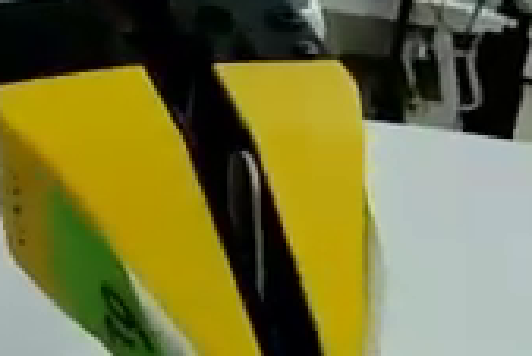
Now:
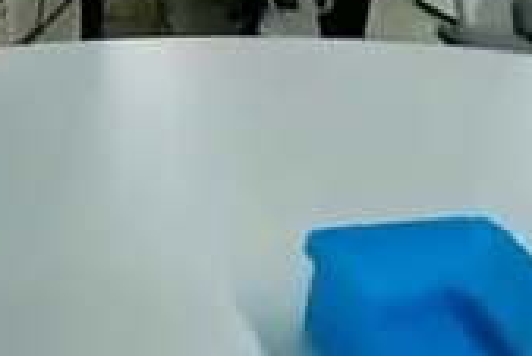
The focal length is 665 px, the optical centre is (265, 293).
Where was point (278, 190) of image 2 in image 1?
hidden
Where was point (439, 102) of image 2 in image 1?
[530, 218]
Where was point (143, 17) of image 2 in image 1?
hidden
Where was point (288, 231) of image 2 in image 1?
out of view
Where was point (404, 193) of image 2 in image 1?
[423, 347]
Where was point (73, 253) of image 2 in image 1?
out of view
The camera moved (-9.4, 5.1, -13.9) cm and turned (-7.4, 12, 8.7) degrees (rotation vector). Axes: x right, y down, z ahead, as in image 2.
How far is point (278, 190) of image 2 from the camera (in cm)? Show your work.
Match in image 1: hidden, so can't triangulate
Depth by eye ~ 46.4 cm
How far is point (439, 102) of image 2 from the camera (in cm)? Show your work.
Match in image 1: (530, 218)
Lens distortion: too large to triangulate
Depth by eye ~ 66.7 cm
